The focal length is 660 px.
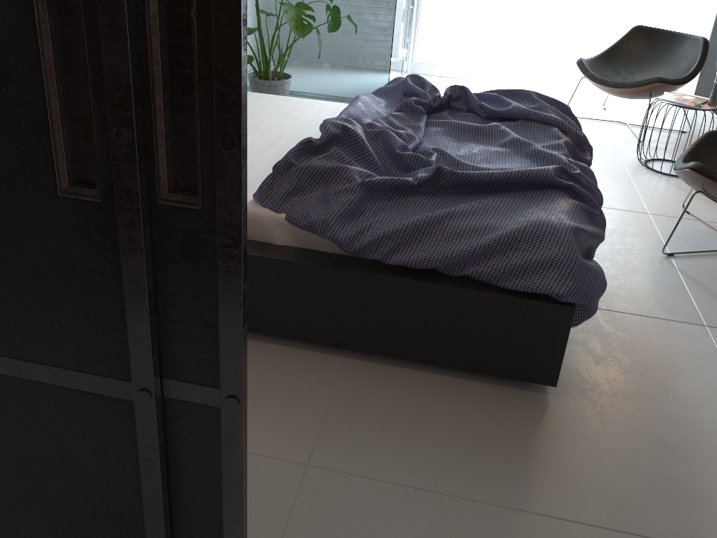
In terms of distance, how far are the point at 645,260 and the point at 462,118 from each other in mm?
1054

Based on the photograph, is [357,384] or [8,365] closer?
[8,365]

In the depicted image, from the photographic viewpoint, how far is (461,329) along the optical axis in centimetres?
210

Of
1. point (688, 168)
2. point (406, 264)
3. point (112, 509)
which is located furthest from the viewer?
point (688, 168)

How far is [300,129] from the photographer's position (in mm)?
2958

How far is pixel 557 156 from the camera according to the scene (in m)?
2.43

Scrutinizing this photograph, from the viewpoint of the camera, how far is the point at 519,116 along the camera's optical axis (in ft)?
9.18

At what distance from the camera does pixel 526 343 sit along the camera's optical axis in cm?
208

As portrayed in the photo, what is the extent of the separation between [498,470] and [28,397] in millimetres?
1264

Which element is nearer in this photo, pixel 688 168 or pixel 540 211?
pixel 540 211

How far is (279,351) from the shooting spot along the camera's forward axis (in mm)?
2243

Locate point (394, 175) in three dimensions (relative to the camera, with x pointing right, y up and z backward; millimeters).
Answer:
(132, 346, -2413)

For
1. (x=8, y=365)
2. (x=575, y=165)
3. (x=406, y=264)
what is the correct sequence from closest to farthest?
(x=8, y=365), (x=406, y=264), (x=575, y=165)

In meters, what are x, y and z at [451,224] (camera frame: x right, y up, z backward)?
(0.29, 0.14, -2.08)

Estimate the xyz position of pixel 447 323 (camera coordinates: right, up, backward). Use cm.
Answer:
(28, -17, -210)

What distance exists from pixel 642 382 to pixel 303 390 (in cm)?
113

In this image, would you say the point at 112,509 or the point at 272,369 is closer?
the point at 112,509

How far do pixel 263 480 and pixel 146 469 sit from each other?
752 mm

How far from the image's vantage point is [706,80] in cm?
534

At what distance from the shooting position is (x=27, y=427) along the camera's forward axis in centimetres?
107

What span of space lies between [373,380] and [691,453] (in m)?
0.95

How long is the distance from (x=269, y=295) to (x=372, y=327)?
0.35m

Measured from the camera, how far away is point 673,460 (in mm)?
1941
